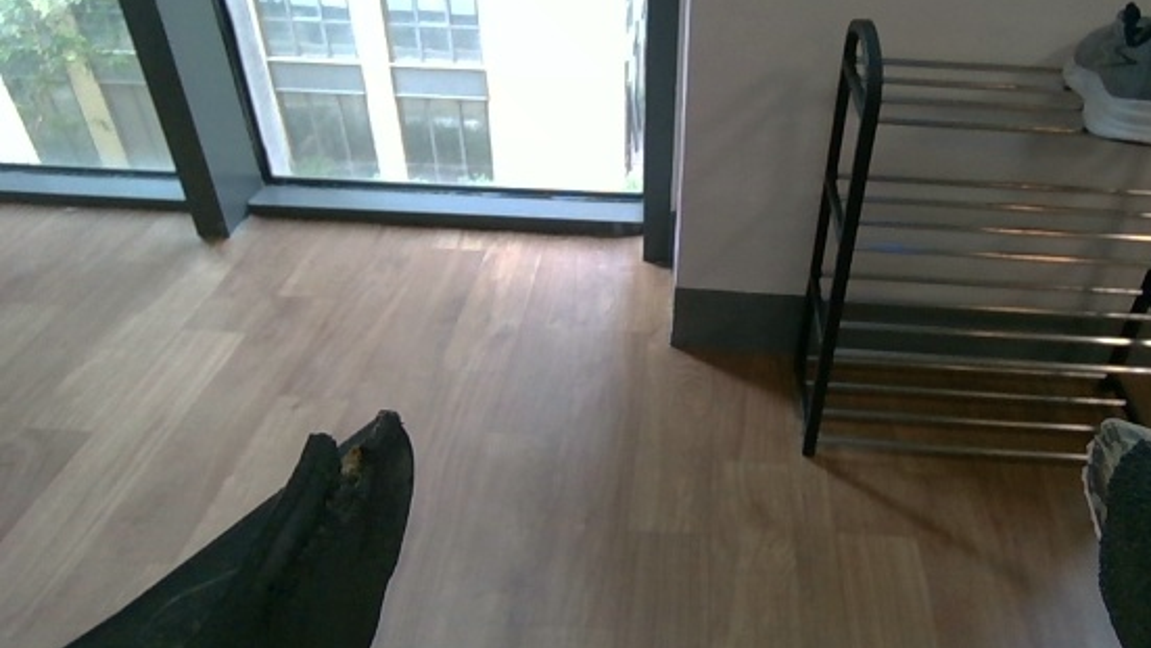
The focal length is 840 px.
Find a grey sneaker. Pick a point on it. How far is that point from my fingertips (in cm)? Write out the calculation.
Where the fingertips would meet: pixel (740, 443), depth: about 10.2 cm
Grey sneaker: pixel (1124, 72), depth: about 80.7 cm
Ahead = object depth - fingertip depth = 80.7 - 10.2 = 70.5 cm
Right of the fingertips: about 43.7 cm
Down from the fingertips: about -21.1 cm
Distance = sqrt(ahead^2 + right^2 + down^2) = sqrt(70.5^2 + 43.7^2 + (-21.1)^2) = 85.6 cm
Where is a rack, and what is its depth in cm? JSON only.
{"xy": [1051, 295], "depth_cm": 109.4}
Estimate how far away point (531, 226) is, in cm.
158.1
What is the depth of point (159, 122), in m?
1.452
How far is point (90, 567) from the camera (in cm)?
92.3
